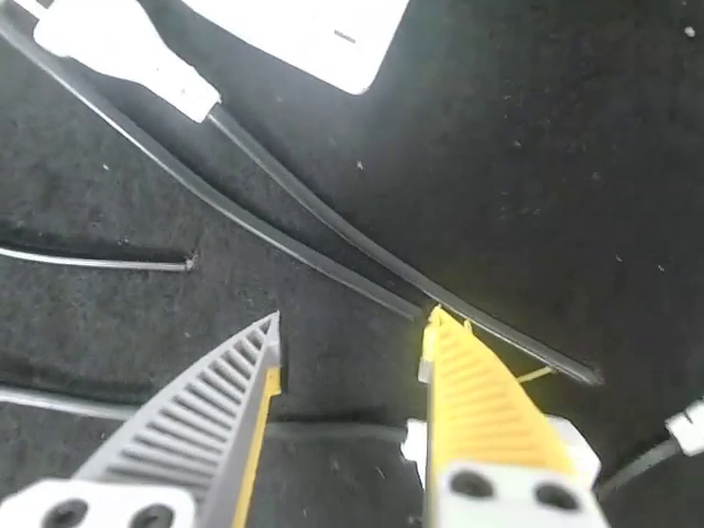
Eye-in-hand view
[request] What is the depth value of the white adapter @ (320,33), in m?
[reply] 0.108m.
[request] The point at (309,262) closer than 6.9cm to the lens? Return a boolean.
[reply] False
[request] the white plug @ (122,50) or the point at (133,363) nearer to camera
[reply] The white plug @ (122,50).
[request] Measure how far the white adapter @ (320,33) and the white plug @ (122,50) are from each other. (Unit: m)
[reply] 0.046m.
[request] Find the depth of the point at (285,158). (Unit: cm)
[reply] 13.4cm.
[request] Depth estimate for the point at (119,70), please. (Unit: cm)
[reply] 11.8cm.
